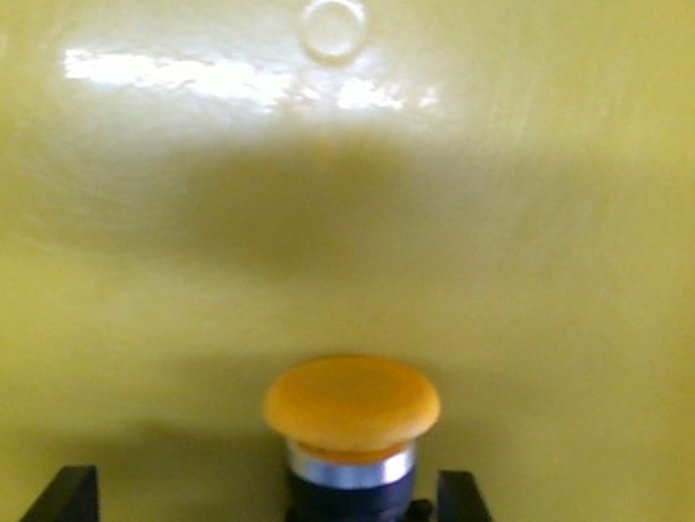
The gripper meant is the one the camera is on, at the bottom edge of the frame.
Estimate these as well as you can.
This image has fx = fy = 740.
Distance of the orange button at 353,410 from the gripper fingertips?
The orange button at 353,410 is 1 in away.
